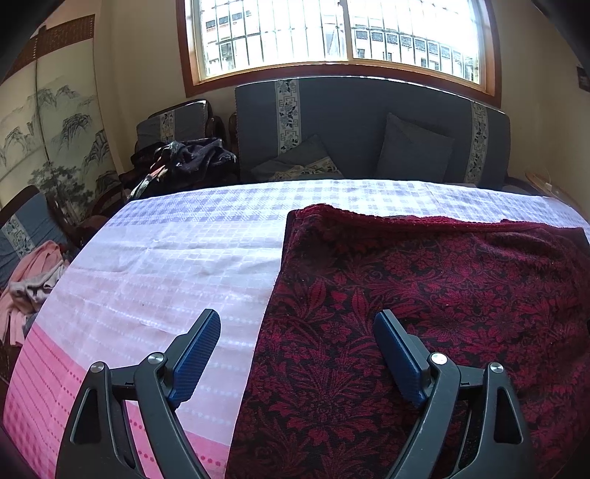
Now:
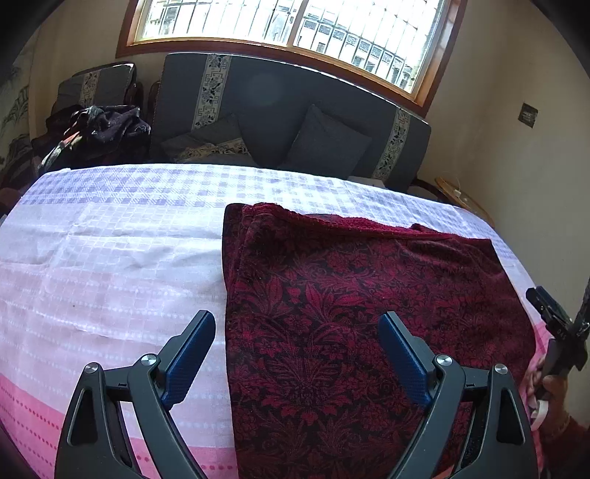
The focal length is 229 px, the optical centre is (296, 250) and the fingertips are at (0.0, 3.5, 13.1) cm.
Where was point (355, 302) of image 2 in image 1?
[407, 313]
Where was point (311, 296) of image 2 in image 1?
[357, 303]
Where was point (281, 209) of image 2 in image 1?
[332, 209]
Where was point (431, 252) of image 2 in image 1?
[515, 245]
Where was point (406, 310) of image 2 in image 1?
[477, 319]
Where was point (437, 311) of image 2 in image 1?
[520, 320]
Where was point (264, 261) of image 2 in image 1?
[310, 264]
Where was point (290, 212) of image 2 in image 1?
[342, 211]
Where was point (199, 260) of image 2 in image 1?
[264, 268]
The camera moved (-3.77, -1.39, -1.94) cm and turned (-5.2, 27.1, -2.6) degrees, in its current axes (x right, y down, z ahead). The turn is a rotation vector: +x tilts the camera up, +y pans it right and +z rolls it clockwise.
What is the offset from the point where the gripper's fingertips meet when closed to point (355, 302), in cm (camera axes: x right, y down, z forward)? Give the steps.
In image 1: (407, 313)
Lens distortion: too large to triangulate
Depth by eye ≈ 15.5 cm
Right of the camera ≈ 4.1 cm
Down from the camera ≈ 3.7 cm
Offset = (right, down, depth) − fingertips = (4.1, 3.7, 15.5) − (0.0, 3.5, 13.1) = (4.1, 0.2, 2.4) cm
Between the fingers? no
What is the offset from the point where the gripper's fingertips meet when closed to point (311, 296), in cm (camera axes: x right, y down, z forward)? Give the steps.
In image 1: (357, 303)
Lens distortion: small
With the camera's turn undone = (357, 303) rotated by (5.2, -27.1, 2.6) degrees = (244, 281)
Disparity in x = 244 − 311 = -67 px
Pixels from centre = 244 − 296 = -52 px
Depth = (focal length × move right − pixels from centre × move ahead) ÷ disparity = (229 × (-3.77) − (-52) × (-1.94)) ÷ (-67) = (-863.33 − 100.88) ÷ (-67) = -964.21 ÷ (-67) = 14.4 cm
Right of the camera = (x − centre x) × depth ÷ focal length = (311 − 296) × 14.4 ÷ 229 = 0.9 cm
Down from the camera = (y − centre y) × depth ÷ focal length = (296 − 250) × 14.4 ÷ 229 = 2.9 cm
Offset = (right, down, depth) − fingertips = (0.9, 2.9, 14.4) − (0.0, 3.5, 13.1) = (0.9, -0.6, 1.3) cm
Between the fingers? maybe
